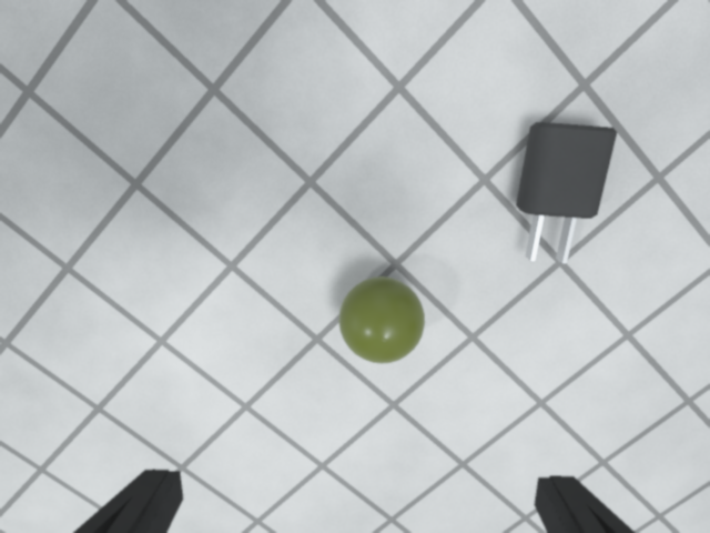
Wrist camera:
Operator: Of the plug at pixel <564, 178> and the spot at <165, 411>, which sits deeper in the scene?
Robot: The spot at <165, 411> lies farther out.
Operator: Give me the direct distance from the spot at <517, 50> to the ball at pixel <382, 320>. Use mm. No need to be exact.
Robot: Somewhere around 110 millimeters.
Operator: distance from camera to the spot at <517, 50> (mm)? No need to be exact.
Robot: Close to 162 millimeters.
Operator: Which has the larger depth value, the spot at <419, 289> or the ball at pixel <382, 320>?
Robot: the spot at <419, 289>
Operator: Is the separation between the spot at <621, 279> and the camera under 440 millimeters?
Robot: yes
